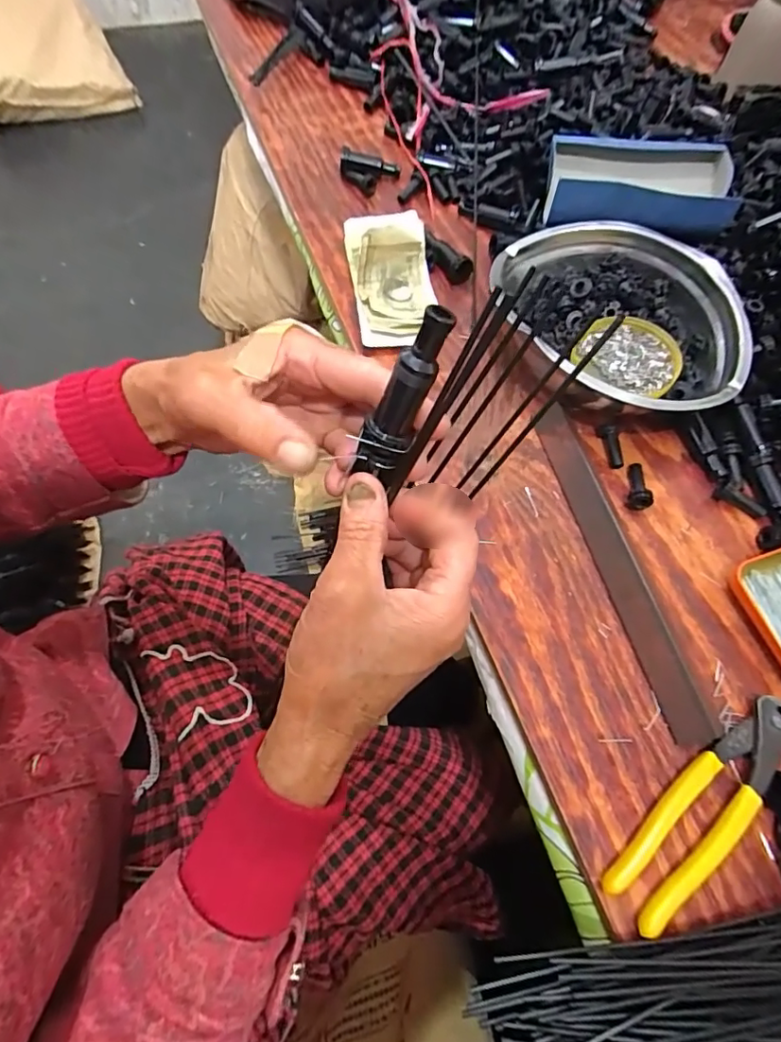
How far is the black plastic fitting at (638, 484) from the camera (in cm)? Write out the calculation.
Opposite edges: (639, 463), (639, 511)
Physical size ≈ 3.8 cm
Apparent size = 511 - 463 = 48 px
Focal length ≈ 530 px
Depth = focal length * physical size / apparent size = 530 * 3.8 / 48 = 42.0 cm
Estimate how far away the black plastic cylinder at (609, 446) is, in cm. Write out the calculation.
Opposite edges: (605, 423), (620, 469)
Physical size ≈ 4.0 cm
Apparent size = sqrt((620 - 605)^2 + (469 - 423)^2) = 48 px
Depth = focal length * physical size / apparent size = 530 * 4.0 / 48 = 44.2 cm
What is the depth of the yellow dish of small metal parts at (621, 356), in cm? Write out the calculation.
Opposite edges: (584, 334), (678, 378)
Physical size ≈ 8.5 cm
Apparent size = sqrt((678 - 584)^2 + (378 - 334)^2) = 104 px
Depth = focal length * physical size / apparent size = 530 * 8.5 / 104 = 43.3 cm
